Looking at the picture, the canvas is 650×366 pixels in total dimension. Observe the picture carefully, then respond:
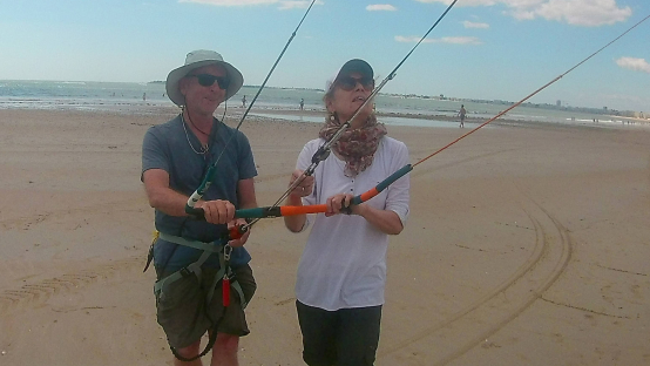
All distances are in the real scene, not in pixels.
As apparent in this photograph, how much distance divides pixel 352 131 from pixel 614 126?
5733cm

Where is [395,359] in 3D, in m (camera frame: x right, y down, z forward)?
(0.54, 1.33, 4.06)

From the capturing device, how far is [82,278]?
17.8 ft

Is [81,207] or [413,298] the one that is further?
[81,207]

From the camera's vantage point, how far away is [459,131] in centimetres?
3051

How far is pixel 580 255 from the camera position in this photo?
684 centimetres

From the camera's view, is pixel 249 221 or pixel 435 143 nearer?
pixel 249 221

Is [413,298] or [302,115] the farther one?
[302,115]

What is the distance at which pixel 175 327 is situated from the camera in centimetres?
290

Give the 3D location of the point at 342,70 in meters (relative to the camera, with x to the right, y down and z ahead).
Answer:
(0.08, -0.54, 2.62)

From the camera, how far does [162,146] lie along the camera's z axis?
2727mm

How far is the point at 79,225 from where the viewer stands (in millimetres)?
7261

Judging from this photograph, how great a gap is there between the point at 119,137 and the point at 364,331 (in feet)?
54.0

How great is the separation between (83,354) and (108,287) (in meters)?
1.30

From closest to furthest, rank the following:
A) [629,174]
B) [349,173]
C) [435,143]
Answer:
[349,173] < [629,174] < [435,143]

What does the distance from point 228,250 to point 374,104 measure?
106cm

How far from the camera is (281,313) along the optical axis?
483 centimetres

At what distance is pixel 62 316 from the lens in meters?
4.57

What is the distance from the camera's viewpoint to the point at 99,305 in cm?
481

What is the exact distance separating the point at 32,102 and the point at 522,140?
3100 cm

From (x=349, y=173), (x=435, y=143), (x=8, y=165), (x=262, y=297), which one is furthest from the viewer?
(x=435, y=143)

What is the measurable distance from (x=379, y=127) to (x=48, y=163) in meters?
11.0

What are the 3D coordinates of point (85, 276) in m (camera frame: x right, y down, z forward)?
(-2.40, 0.93, 5.50)
